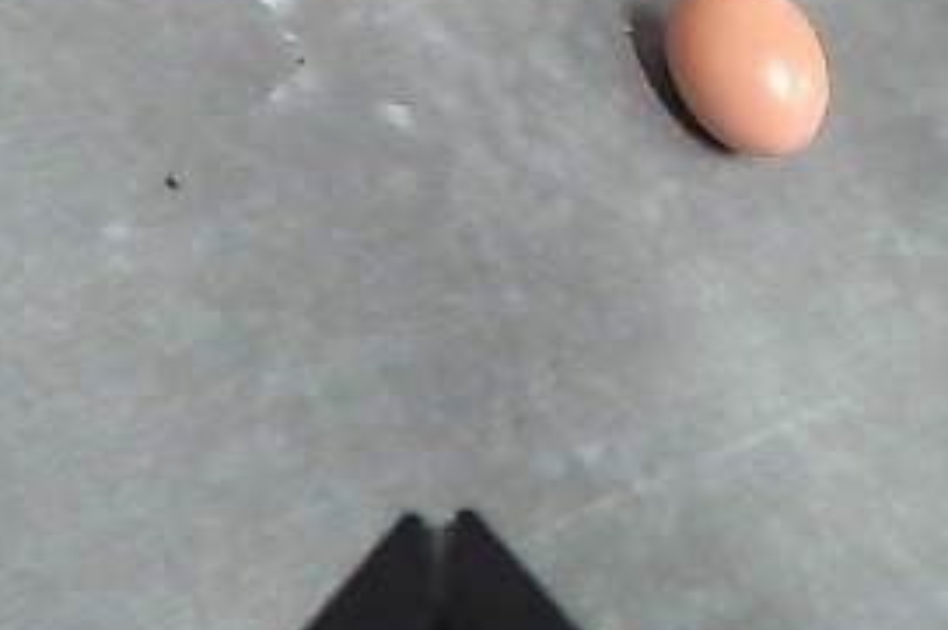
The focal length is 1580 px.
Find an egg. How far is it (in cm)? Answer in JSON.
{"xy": [746, 57], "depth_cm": 46.9}
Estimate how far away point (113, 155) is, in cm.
37.6
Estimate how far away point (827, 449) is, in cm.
44.3
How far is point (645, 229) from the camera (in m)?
0.452
